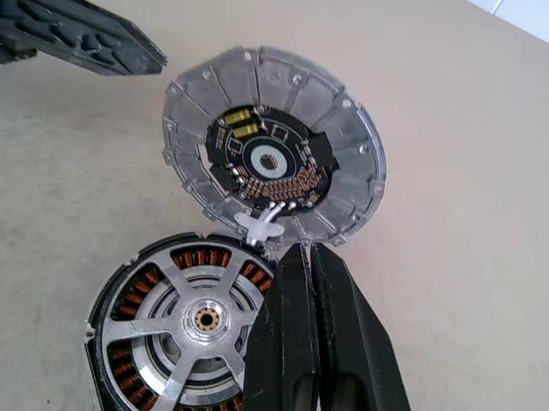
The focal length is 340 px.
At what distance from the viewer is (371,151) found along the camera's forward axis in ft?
0.324

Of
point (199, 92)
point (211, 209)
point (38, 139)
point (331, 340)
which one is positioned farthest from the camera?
point (38, 139)

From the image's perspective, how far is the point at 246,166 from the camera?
0.124 m

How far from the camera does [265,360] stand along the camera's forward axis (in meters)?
0.063

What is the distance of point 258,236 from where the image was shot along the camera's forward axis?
136mm

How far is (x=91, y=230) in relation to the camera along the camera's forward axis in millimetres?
169

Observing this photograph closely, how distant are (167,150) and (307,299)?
8.2 cm

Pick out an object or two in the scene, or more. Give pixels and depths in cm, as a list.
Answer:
- spoked rotor (193, 322): 12.4 cm

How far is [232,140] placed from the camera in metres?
0.119

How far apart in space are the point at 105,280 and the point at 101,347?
4.2 centimetres

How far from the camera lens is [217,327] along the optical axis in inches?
4.91

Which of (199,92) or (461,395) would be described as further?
(461,395)

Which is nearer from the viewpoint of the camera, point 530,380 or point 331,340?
point 331,340

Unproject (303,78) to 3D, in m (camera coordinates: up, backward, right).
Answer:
(0.035, -0.094, 0.009)

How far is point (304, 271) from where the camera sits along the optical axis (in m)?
0.081

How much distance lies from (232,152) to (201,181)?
20 mm

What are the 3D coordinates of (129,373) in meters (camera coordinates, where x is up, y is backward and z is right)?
(-0.058, -0.115, -0.049)

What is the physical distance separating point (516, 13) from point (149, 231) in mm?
592
